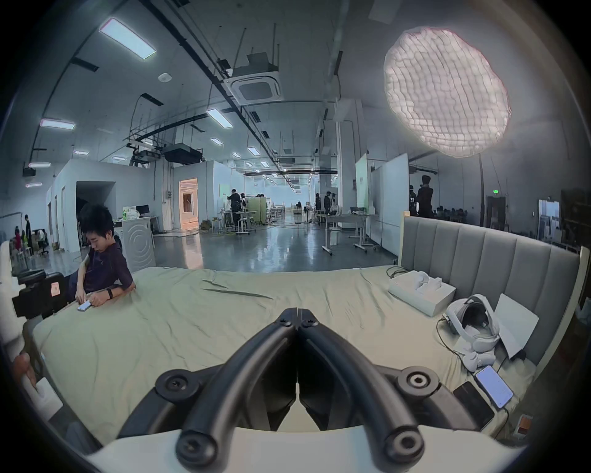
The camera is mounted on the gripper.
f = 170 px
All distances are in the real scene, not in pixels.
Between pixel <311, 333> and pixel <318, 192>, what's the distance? 716cm
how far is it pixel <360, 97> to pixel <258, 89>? 426cm
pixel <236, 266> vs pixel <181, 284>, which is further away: pixel <236, 266>
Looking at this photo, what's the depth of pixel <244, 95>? 271cm
